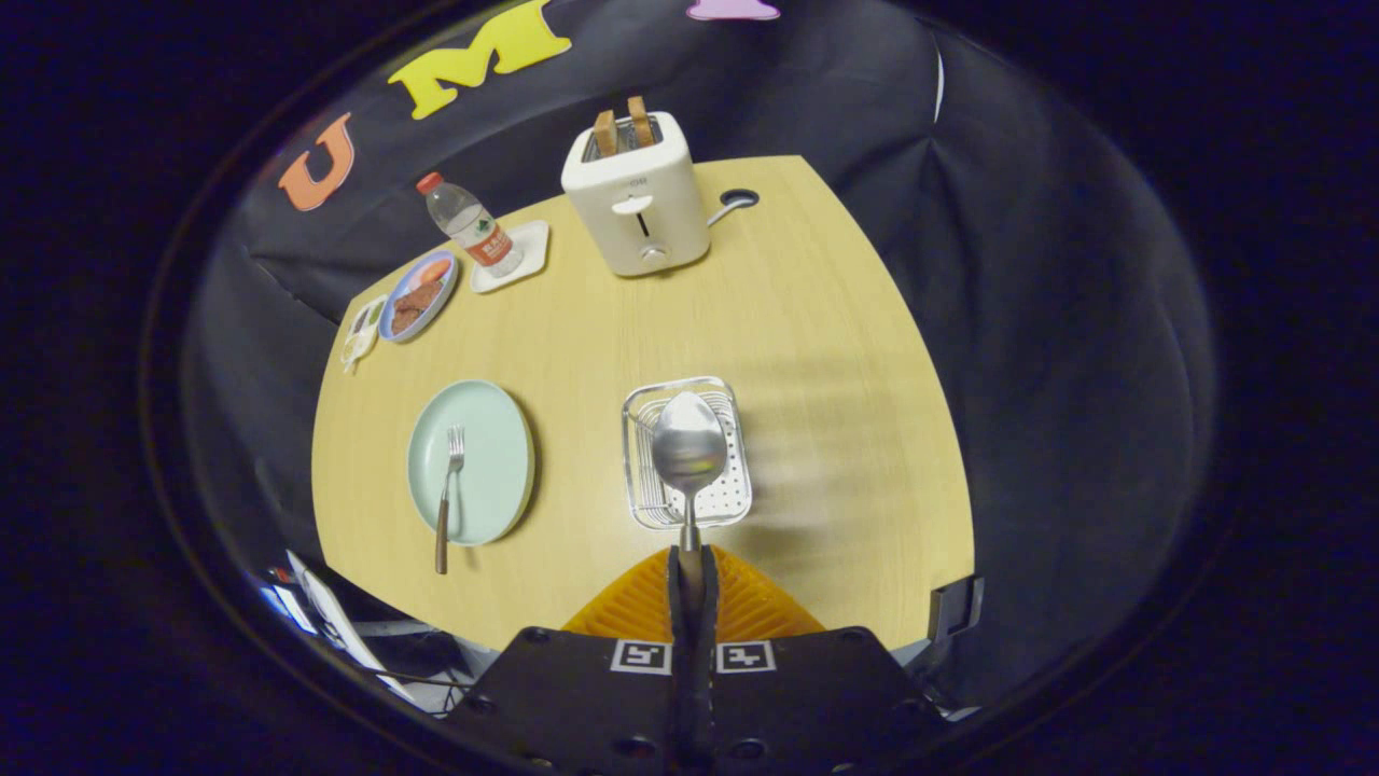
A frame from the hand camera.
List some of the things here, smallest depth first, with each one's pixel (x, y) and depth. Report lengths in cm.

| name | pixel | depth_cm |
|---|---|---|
| white toaster | [642, 208] | 26.9 |
| plastic bottle | [454, 209] | 28.1 |
| light green plate | [490, 493] | 30.7 |
| white square coaster | [531, 237] | 44.9 |

